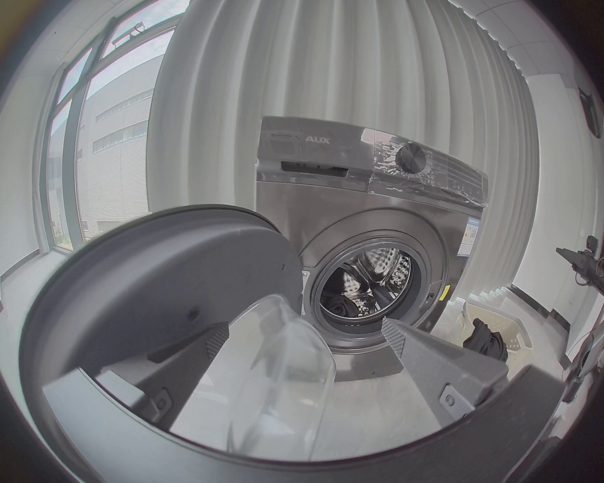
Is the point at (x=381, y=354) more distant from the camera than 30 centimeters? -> yes
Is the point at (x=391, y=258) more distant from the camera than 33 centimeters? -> yes
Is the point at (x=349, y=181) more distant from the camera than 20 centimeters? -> yes
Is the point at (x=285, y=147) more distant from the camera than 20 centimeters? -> yes
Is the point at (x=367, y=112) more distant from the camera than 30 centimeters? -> yes
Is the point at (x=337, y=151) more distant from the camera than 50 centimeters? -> no
